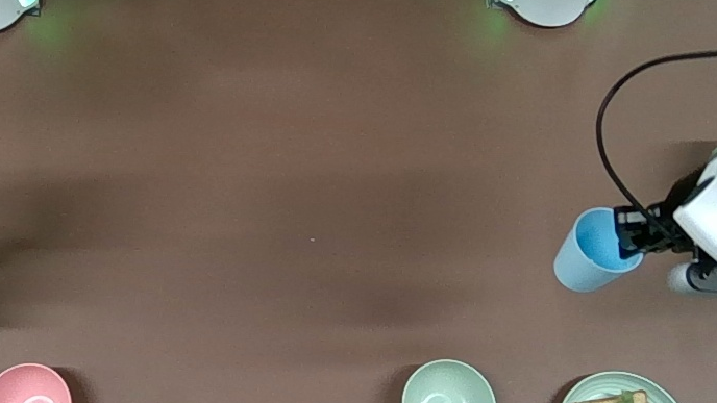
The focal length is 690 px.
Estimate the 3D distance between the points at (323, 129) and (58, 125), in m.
0.466
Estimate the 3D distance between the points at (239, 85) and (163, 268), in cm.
35.9
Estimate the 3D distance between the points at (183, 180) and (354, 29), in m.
0.428
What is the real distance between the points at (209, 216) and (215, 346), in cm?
21.9
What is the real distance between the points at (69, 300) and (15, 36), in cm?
52.8
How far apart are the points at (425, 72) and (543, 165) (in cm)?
26.2
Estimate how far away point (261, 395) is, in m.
1.042
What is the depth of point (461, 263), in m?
1.103
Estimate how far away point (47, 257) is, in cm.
112.2
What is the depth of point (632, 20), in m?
1.265
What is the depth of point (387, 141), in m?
1.185
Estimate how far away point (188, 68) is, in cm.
123.8
